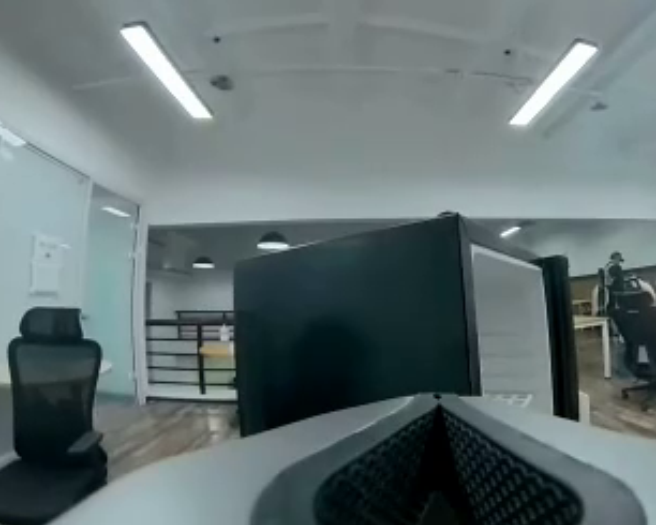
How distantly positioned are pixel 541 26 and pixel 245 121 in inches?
139.59

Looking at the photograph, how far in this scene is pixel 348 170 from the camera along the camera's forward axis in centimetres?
378.4

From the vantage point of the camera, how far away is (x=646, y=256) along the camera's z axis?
11.311 ft

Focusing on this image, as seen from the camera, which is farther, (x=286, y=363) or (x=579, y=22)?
(x=579, y=22)

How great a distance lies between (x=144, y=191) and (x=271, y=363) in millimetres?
4366

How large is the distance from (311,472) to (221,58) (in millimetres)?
4107

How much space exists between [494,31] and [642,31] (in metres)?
1.508

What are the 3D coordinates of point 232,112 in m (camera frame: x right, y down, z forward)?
(-1.276, -1.850, 4.007)

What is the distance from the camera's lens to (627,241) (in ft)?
11.703

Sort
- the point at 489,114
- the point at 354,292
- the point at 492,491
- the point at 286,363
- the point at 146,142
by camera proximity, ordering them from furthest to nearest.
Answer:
the point at 146,142, the point at 489,114, the point at 286,363, the point at 354,292, the point at 492,491

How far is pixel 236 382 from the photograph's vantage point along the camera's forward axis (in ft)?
1.522

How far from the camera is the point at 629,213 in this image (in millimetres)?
3237

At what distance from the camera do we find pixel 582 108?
9.685 ft

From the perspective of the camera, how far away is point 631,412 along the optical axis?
1859 mm

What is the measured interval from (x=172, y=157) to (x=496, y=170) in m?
4.118

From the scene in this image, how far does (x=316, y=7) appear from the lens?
257.9 cm

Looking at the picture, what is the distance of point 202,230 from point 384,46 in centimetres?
326.8

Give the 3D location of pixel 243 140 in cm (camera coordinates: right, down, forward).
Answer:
(-109.2, -147.6, 399.4)

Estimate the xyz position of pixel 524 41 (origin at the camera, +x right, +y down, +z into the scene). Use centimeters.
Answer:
(183.6, -227.7, 243.7)

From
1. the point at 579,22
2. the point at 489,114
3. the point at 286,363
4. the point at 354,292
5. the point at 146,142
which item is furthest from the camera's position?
the point at 146,142

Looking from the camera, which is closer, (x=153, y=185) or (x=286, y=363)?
(x=286, y=363)

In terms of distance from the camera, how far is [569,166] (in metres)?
3.425

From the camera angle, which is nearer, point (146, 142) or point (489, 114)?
point (489, 114)
